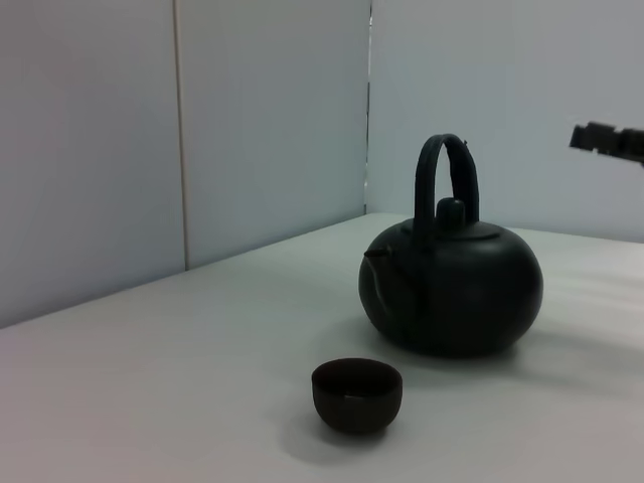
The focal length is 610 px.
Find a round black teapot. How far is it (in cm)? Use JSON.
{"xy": [452, 287], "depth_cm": 40.5}
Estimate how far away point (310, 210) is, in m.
0.85
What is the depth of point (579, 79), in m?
0.80
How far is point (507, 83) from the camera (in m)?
0.84
